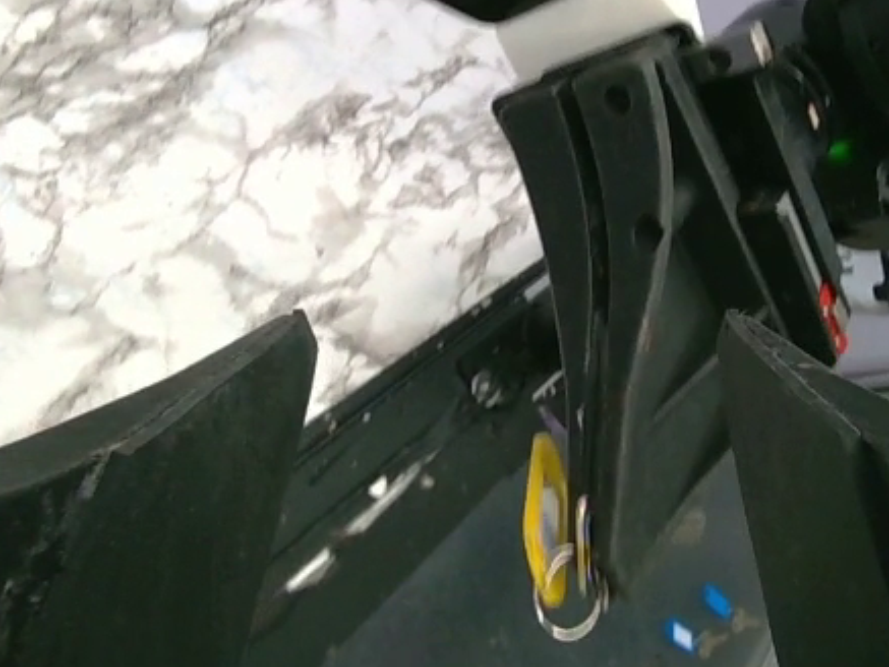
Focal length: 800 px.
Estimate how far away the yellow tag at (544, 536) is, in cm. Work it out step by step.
Actual size ≈ 3.9 cm
Edge pixels: (541, 600), (549, 436)
Size in pixels = sqrt((549 - 541)^2 + (600 - 436)^2) = 164 px
Distance from the camera = focal length * actual size / size in pixels = 800 * 3.9 / 164 = 19.0 cm
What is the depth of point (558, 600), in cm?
17.5
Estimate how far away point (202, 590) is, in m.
0.103
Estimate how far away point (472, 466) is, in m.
0.686
